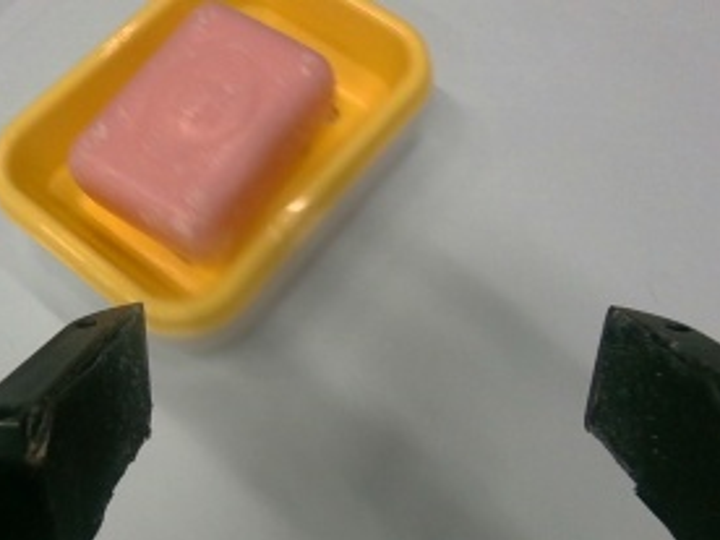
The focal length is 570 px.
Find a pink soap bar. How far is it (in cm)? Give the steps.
Position in the image: (191, 144)
Endpoints: (139, 74), (278, 183)
Apparent size = √((278 - 139)² + (183 - 74)²) = 177 px
Physical size ≈ 5.4 cm
Distance = focal length · physical size / apparent size = 570 · 5.4 / 177 = 17.4 cm
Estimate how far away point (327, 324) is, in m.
0.190
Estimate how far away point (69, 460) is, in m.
0.069
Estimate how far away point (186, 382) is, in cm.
18.4
